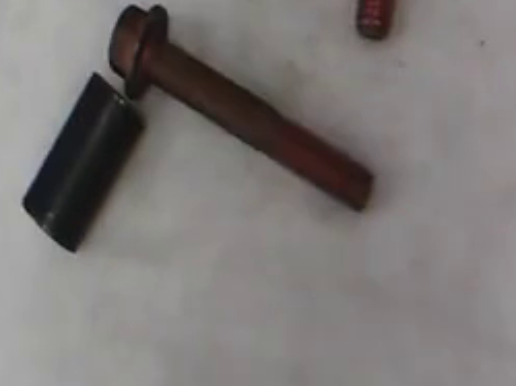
Query: the black sleeve, width
Measure in centimetres. Format: JSON
Result: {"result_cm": 1.7}
Query: what depth is the black sleeve at
Measure in centimetres. Format: JSON
Result: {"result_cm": 22.7}
Query: Tell me how long the black sleeve is, end to end. Measure in centimetres. Format: JSON
Result: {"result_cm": 3.5}
Query: From the black sleeve at (81,162), how far is the loose bolt at (238,104) in centimetres? Format: JSON
Result: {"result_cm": 3.8}
Query: What's the z-distance of the loose bolt from the camera in centimetres? Format: JSON
Result: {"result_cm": 21.7}
